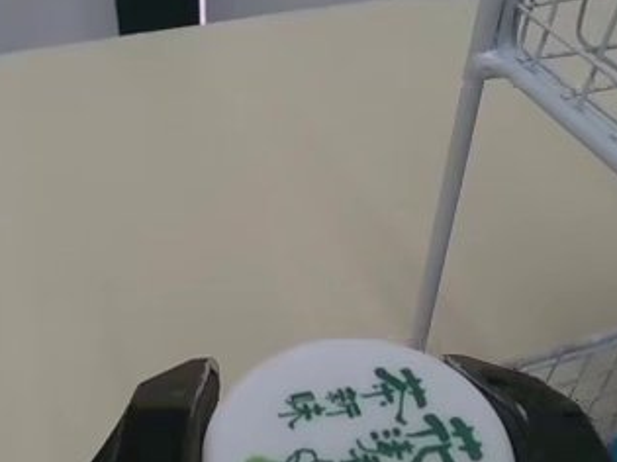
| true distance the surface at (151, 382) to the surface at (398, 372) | 0.027 meters |
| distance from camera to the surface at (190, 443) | 0.071 meters |
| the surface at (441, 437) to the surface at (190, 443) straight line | 0.024 meters |
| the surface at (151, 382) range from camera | 0.083 meters |
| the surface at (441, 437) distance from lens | 0.073 meters |
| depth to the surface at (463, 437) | 0.073 meters |
